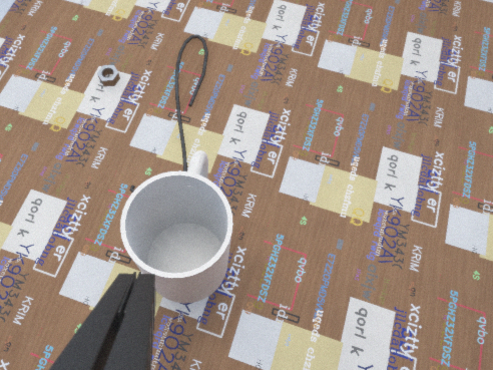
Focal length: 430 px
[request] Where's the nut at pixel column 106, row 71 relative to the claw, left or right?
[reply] Left
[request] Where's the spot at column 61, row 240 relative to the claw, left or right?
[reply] Left
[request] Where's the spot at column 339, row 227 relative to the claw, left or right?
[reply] Right
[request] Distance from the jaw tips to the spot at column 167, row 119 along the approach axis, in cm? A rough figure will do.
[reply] 30 centimetres
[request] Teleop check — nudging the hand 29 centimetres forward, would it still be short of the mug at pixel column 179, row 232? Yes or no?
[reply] No
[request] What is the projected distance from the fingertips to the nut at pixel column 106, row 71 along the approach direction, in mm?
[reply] 329 millimetres
